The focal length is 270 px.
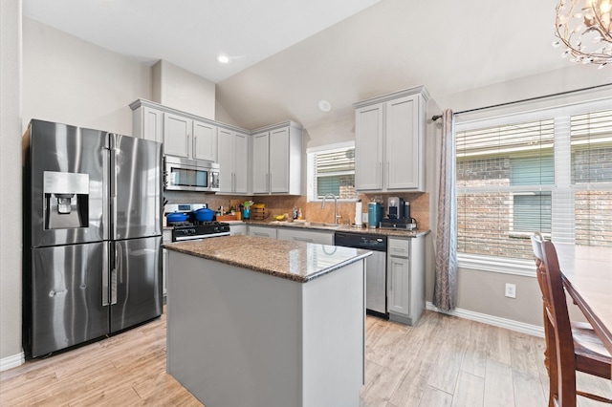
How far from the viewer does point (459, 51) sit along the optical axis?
2684mm

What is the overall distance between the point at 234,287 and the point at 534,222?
2965mm

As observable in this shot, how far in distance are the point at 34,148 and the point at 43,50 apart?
5.45ft

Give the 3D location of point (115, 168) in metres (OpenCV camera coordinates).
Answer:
(-1.79, -0.33, 2.51)

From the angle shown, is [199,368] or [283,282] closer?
[283,282]

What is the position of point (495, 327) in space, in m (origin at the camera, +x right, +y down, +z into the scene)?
(1.93, 1.26, 2.71)

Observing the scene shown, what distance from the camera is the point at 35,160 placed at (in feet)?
6.84

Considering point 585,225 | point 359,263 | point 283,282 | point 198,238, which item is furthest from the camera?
point 198,238

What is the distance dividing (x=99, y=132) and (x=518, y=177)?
161 inches

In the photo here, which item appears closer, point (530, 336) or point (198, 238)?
point (530, 336)

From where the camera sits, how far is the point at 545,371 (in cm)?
199

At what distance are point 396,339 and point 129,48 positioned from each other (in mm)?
4513

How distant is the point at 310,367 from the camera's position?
1.20m

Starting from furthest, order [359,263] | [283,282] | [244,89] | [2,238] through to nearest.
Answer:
[244,89], [2,238], [359,263], [283,282]

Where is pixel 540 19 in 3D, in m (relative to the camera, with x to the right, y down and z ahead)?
(1.98, -1.55, 2.25)

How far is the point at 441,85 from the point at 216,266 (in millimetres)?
3026

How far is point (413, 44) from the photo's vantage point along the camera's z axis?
9.19 ft

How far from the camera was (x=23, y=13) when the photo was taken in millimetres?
2760

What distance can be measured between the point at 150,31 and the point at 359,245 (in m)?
3.41

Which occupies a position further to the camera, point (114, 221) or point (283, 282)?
point (114, 221)

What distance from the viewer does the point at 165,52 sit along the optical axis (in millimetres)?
3455

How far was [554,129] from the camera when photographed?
2580 mm

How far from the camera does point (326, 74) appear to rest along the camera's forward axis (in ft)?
11.4
